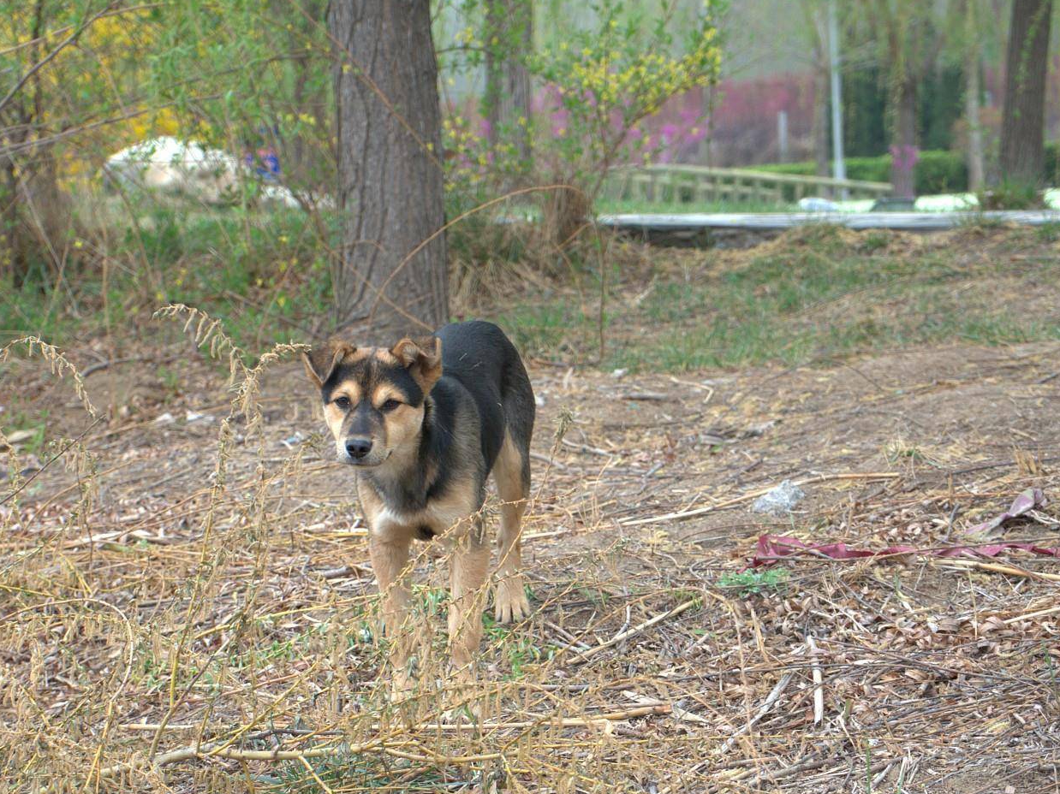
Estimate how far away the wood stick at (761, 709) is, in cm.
427.0
